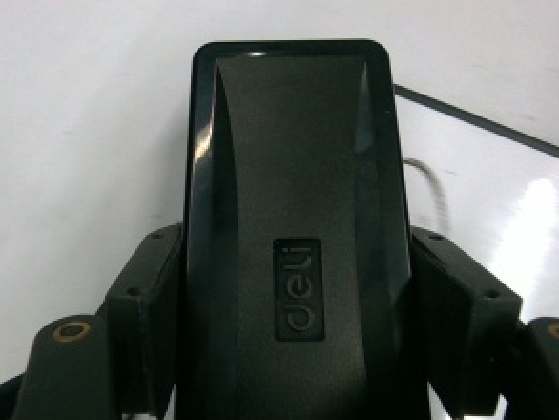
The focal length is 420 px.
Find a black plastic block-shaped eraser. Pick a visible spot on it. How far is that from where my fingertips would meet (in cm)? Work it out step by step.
Where the fingertips would meet: at (291, 256), depth ≈ 11.4 cm
Black plastic block-shaped eraser: at (294, 258), depth ≈ 7.8 cm
Forward = object depth − fingertip depth = 7.8 − 11.4 = -3.6 cm
Right of the fingertips ≈ -0.2 cm
Down from the fingertips ≈ -0.2 cm
Distance = √(forward² + right² + down²) = √((-3.6)² + (-0.2)² + (-0.2)²) = 3.6 cm
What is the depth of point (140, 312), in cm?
6.4
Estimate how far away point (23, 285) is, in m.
0.128
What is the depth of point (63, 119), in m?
0.143
